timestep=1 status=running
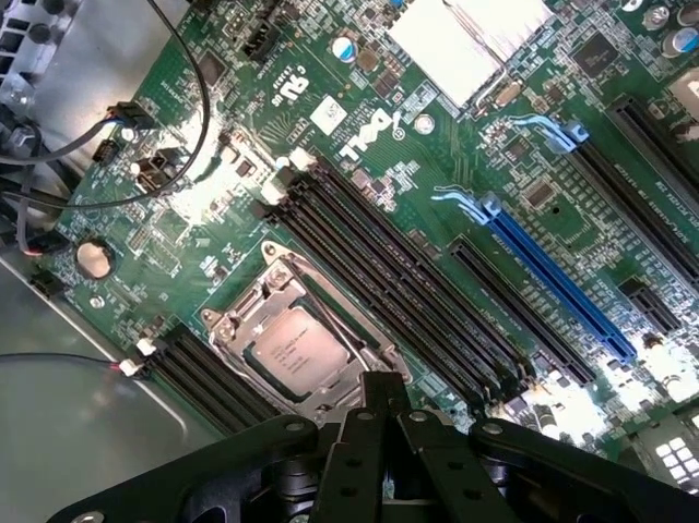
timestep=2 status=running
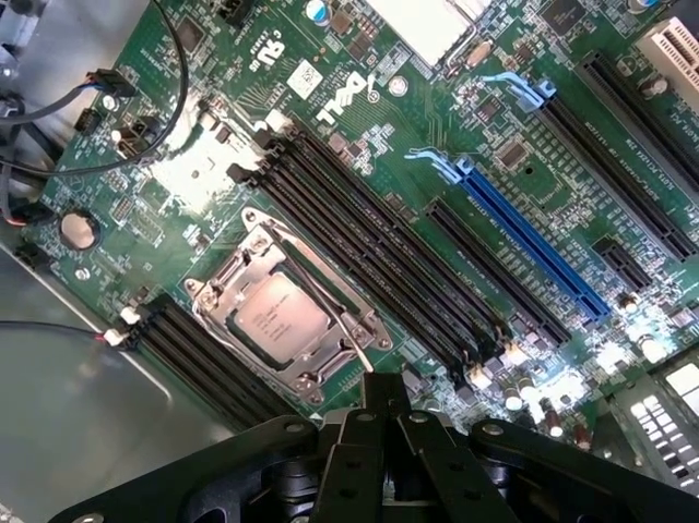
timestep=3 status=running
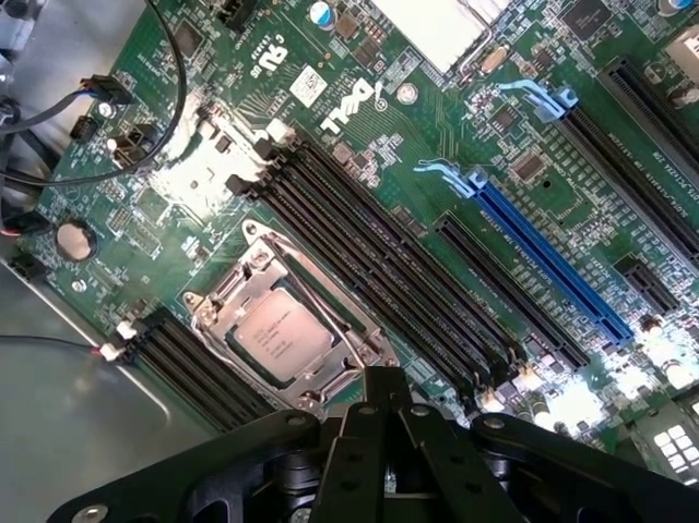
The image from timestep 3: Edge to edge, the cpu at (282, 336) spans 41 mm.
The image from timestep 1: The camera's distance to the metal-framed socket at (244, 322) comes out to 224 mm.
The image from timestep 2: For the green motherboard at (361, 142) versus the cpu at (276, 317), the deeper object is the cpu.
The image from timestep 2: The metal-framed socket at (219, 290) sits 230 mm from the camera.
